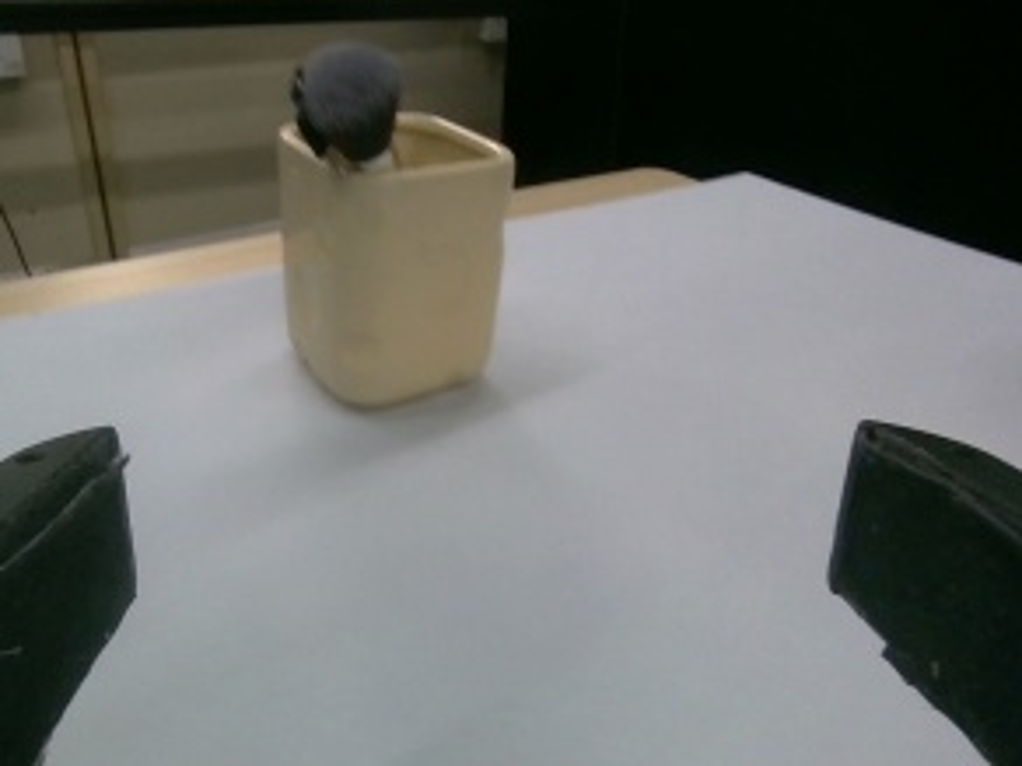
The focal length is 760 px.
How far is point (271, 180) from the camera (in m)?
1.62
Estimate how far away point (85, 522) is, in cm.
8.2
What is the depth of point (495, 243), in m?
0.32
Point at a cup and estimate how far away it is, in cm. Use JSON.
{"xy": [397, 271], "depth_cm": 29.9}
